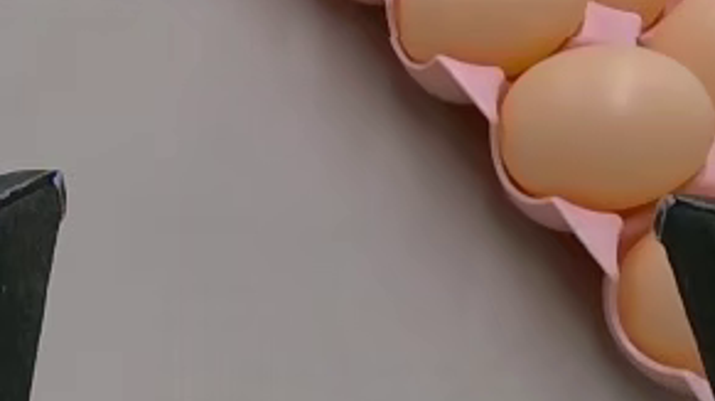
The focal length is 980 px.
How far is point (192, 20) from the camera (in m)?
0.281
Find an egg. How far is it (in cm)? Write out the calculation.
Position in the image: (603, 124)
Opposite edges: (500, 129), (713, 129)
Apparent size = 713 - 500 = 213 px
Actual size ≈ 5.0 cm
Distance = focal length * actual size / apparent size = 980 * 5.0 / 213 = 23.0 cm
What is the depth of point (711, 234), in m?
0.095
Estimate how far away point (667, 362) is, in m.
0.209
